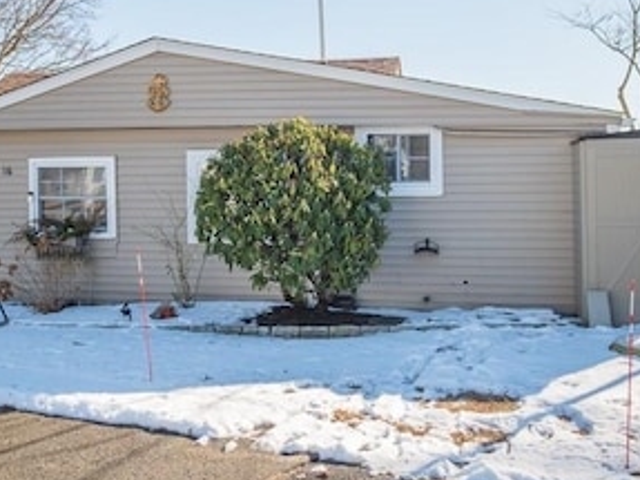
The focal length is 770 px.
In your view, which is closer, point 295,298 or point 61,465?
point 61,465

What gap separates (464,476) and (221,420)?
5.99 feet

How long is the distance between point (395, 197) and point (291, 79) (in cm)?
206

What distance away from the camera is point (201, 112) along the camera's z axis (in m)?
10.2

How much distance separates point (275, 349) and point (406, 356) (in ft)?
4.51

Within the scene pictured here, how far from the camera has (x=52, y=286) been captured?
10506 mm

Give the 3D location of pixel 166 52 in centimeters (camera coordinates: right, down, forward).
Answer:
(-206, -252, 1015)

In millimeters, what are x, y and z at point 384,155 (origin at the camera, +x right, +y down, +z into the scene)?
(837, -1116, 10057)

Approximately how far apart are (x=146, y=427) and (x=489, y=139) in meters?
6.08

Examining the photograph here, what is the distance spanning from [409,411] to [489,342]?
2.42 m

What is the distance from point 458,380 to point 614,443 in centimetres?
168

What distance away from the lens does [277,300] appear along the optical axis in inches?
411

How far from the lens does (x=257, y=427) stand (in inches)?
216

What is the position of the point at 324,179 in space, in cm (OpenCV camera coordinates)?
(4, -67, 846)

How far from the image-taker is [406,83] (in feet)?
32.0

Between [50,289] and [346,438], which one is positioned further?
[50,289]

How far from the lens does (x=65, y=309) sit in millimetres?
10457

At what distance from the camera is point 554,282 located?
9968 millimetres

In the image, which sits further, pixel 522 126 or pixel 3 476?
pixel 522 126

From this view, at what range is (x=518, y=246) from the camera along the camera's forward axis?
999 cm

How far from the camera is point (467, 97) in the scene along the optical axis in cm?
976
